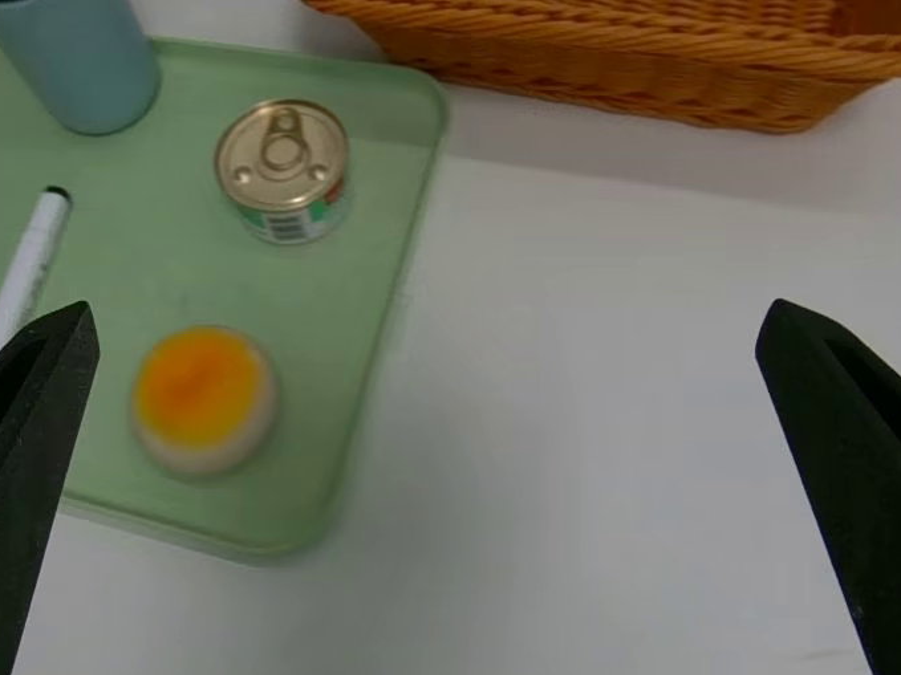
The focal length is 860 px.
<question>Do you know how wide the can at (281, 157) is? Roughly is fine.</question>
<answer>Approx. 64 millimeters.</answer>
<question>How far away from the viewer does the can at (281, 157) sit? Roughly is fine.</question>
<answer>Approx. 413 millimeters.</answer>
